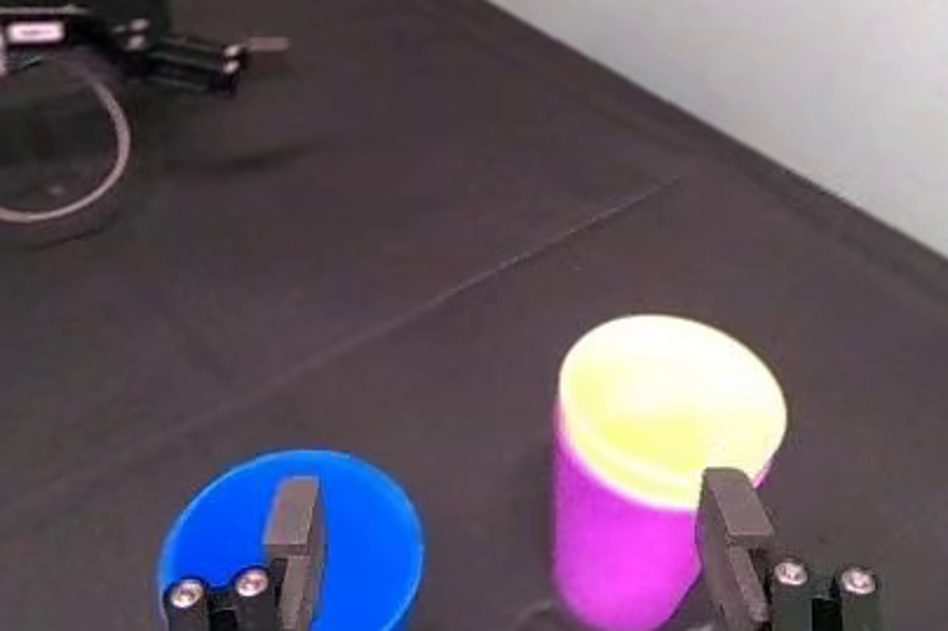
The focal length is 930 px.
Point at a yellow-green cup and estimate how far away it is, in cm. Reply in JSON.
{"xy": [669, 404], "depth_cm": 27.0}
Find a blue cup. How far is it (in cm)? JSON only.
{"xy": [369, 566], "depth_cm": 26.6}
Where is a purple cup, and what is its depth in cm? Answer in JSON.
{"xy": [618, 545], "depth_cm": 26.9}
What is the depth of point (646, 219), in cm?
49.8
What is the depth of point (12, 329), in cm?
39.8
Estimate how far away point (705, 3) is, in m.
0.88
